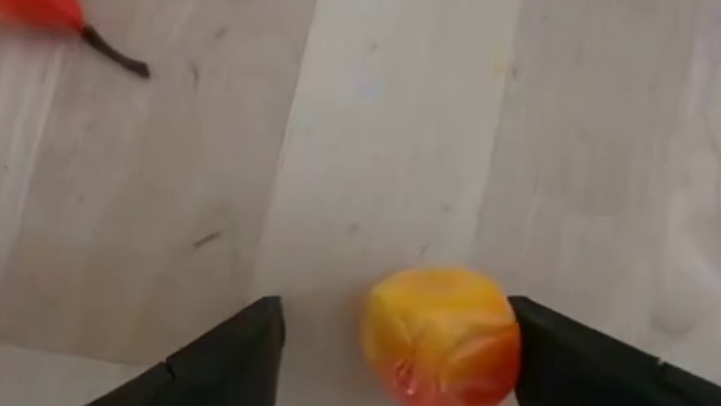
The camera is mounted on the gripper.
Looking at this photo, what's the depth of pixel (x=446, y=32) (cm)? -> 11.9 cm.
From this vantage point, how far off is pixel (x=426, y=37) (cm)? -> 11.8 cm.
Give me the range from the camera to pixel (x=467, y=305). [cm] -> 8.7 cm.
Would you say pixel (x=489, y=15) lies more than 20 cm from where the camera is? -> No.
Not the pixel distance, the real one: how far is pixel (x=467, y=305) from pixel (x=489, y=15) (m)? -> 0.070 m.
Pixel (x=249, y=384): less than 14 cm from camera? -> Yes.
